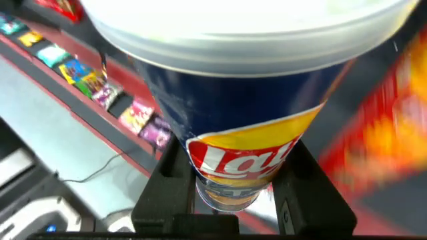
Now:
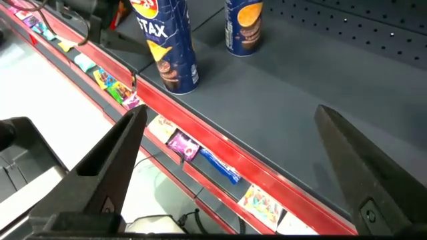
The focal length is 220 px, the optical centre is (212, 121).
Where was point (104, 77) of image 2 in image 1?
[72, 71]
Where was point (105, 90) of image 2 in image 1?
[72, 85]
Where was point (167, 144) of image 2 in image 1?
[139, 135]
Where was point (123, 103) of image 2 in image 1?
[92, 96]
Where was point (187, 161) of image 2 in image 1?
[159, 149]
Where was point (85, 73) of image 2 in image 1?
[50, 68]
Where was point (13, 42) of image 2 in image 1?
out of view
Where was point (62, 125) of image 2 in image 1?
[24, 126]
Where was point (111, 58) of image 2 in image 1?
[80, 43]
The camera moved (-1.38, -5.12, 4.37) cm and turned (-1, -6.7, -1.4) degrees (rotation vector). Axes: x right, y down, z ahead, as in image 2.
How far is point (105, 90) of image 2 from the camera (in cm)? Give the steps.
Match in image 1: (72, 85)
Lens distortion: small
Corrected for the turn = (72, 85) rotated by (1, 6.7, 1.4) degrees = (106, 81)
Shift in y = 81 − 90 = -9 px, too small to triangulate
Depth by eye ≈ 95.6 cm
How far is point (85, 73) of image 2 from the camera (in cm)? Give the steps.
Match in image 1: (50, 68)
Lens distortion: small
Corrected for the turn = (50, 68) rotated by (1, 6.7, 1.4) degrees = (87, 65)
Shift in y = 65 − 73 = -8 px, too small to triangulate
Depth by eye ≈ 102.0 cm
